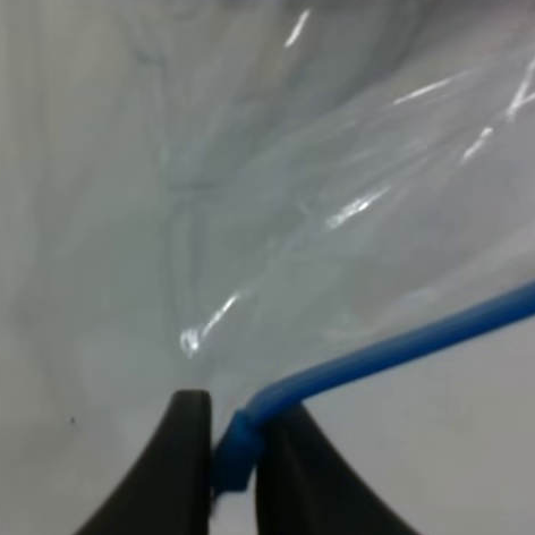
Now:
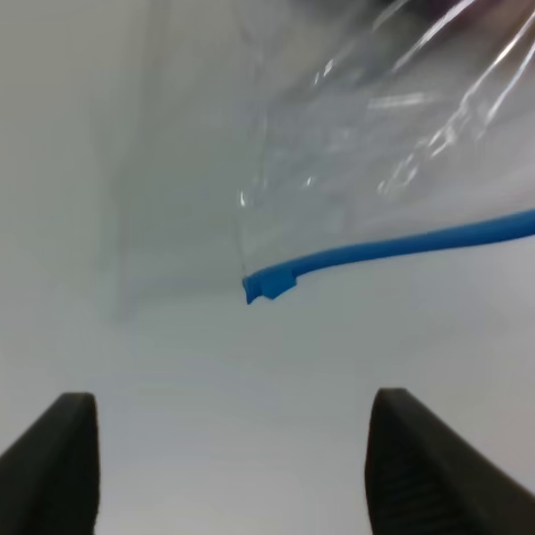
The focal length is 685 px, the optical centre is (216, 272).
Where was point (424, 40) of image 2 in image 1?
out of view
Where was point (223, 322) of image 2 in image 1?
hidden
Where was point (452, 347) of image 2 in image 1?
out of view
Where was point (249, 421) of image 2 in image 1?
out of view
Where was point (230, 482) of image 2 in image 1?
out of view
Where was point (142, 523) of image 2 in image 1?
out of view
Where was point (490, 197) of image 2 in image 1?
out of view
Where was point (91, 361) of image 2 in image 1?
out of view
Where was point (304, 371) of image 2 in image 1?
out of view
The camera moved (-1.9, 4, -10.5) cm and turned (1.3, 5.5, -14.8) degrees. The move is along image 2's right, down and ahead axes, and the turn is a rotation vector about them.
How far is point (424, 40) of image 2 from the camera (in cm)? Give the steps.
In image 1: out of view, so can't triangulate
Depth by eye ≈ 25.8 cm
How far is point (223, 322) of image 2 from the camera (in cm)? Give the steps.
In image 1: hidden, so can't triangulate
Depth by eye ≈ 26.5 cm
